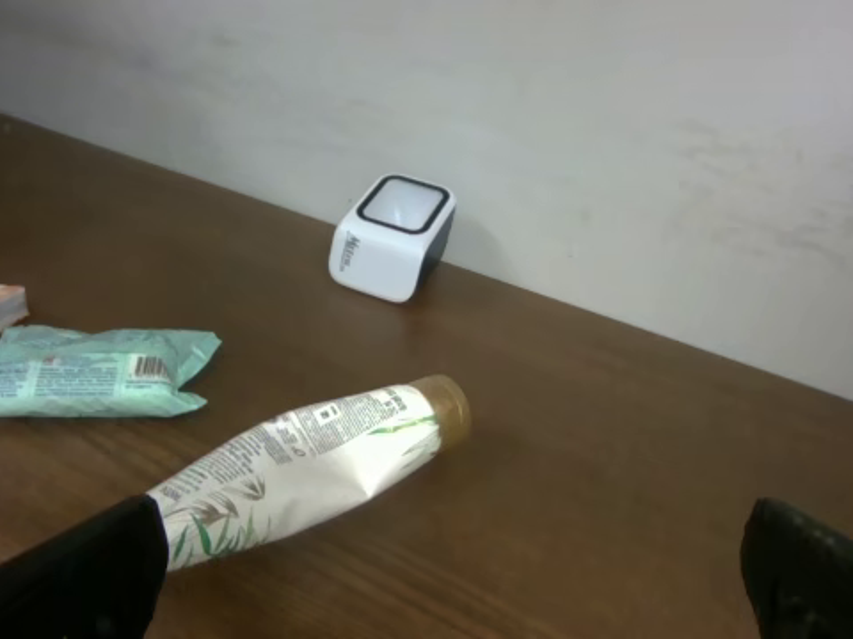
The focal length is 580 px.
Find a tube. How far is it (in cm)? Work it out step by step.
Location: (318, 458)
Opposite edges: (287, 412), (330, 517)
Size in the image = √((330 − 287)² + (517 − 412)²) = 113 px
Real size ≈ 6.1 cm
Depth = focal length × real size ÷ size in the image = 580 × 6.1 ÷ 113 = 31.3 cm
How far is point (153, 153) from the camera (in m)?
0.763
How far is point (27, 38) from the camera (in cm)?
76.5
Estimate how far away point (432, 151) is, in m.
0.627
